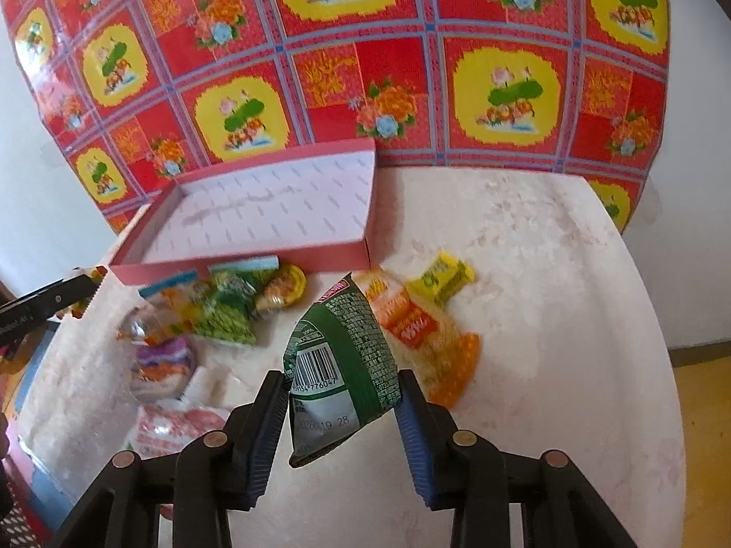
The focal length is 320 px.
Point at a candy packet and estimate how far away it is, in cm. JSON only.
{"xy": [425, 340], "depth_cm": 17.2}
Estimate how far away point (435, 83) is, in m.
0.250
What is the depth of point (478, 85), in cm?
23.9
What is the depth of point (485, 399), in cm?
16.0
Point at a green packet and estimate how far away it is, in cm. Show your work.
Pixel: (340, 365)
Endpoints: (294, 329), (358, 429)
Size in the image = sqrt((358 - 294)^2 + (429 - 329)^2) = 119 px
Real size ≈ 4.1 cm
Distance = focal length * real size / size in the image = 320 * 4.1 / 119 = 11.0 cm
